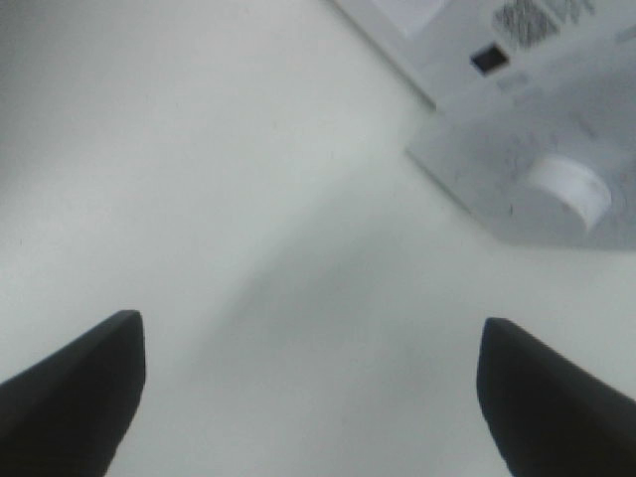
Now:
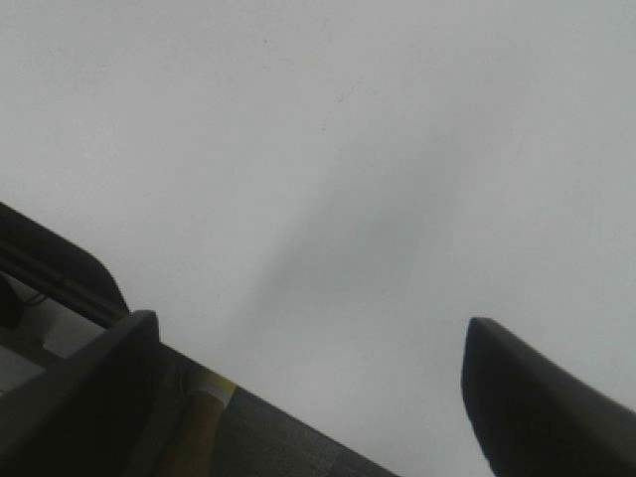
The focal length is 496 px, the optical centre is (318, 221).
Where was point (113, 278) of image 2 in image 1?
out of view
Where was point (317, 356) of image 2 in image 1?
out of view
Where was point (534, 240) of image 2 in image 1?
out of view
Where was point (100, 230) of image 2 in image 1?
out of view
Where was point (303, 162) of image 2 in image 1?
out of view
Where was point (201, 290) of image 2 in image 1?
out of view
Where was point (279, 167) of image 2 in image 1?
out of view
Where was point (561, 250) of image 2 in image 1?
out of view
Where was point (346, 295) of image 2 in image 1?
out of view
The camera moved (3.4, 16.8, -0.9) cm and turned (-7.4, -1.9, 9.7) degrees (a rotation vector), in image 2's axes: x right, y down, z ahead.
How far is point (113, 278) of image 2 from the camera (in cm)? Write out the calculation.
Same point in image 1: out of view, so can't triangulate
Estimated depth: about 29.2 cm
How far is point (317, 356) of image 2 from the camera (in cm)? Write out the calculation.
Same point in image 1: out of view, so can't triangulate
Estimated depth: about 31.2 cm
